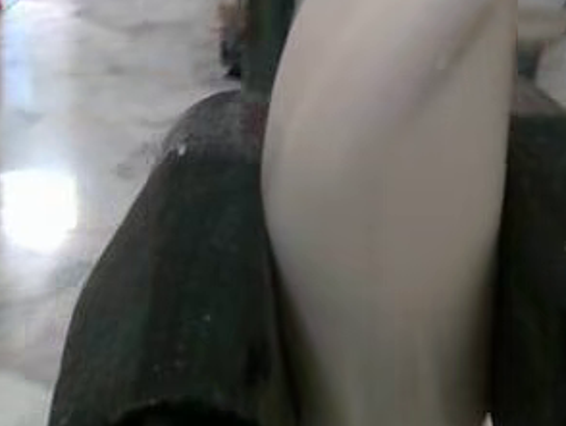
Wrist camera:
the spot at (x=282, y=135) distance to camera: 63 millimeters
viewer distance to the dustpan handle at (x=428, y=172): 61 millimeters
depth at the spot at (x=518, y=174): 68 millimeters
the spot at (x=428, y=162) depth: 60 millimeters
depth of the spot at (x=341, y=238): 64 millimeters
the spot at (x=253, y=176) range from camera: 73 millimeters
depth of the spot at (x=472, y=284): 68 millimeters
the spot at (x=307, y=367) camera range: 73 millimeters
